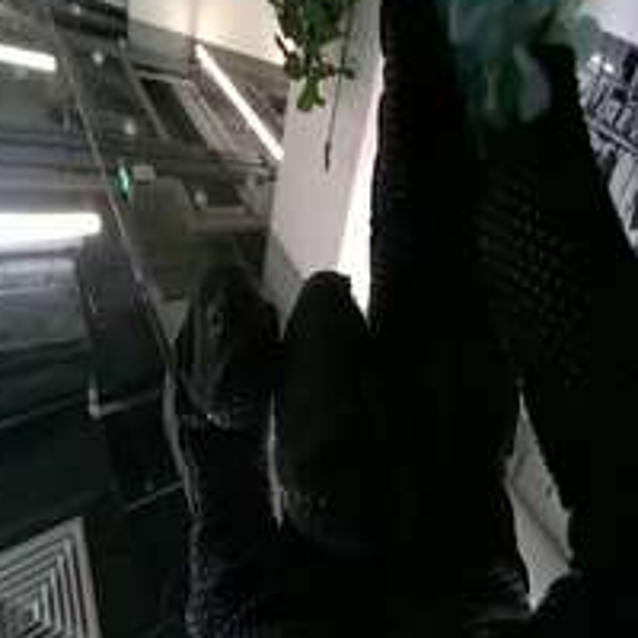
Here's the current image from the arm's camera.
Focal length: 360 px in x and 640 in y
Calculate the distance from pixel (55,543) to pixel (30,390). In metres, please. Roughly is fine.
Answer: Roughly 0.67 m
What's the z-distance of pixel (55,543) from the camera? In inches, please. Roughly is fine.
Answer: Roughly 79 in
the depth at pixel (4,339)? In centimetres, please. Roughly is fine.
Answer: Roughly 243 cm
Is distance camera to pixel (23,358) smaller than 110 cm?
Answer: Nope
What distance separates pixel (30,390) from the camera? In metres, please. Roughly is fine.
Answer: Roughly 2.33 m
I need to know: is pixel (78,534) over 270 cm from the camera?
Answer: Nope
